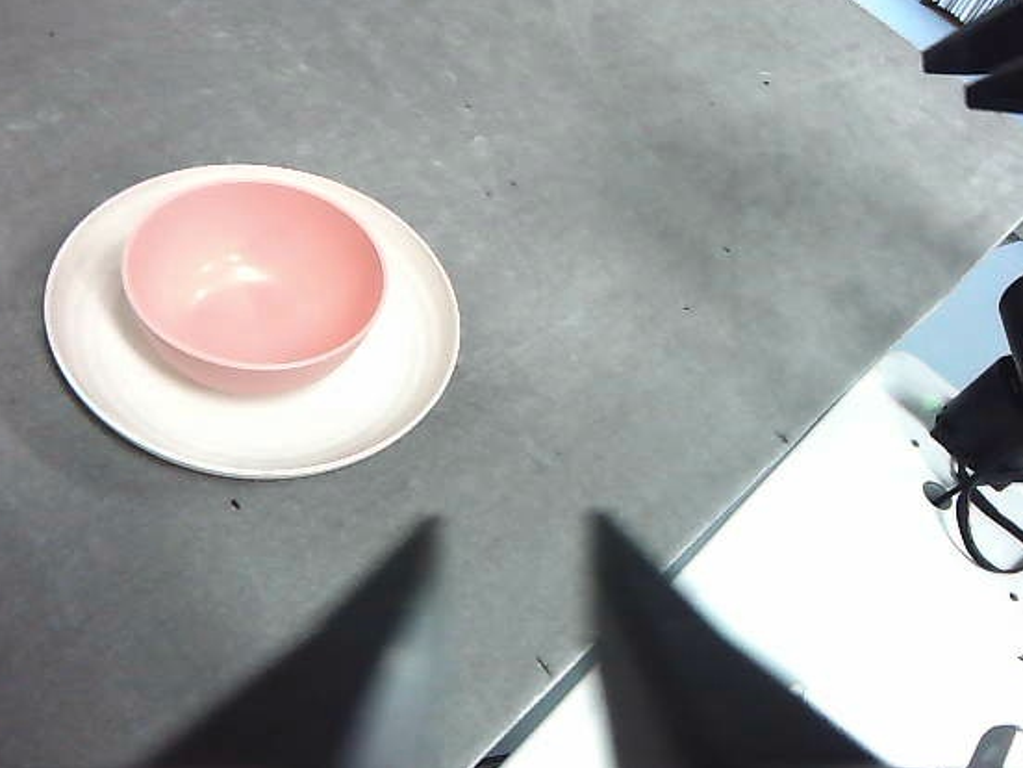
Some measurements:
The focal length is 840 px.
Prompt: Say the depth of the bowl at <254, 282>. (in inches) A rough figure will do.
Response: 18 in

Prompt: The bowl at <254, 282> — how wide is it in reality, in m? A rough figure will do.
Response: 0.12 m

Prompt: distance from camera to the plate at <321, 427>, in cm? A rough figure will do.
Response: 42 cm

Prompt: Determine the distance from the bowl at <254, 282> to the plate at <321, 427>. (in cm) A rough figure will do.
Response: 10 cm

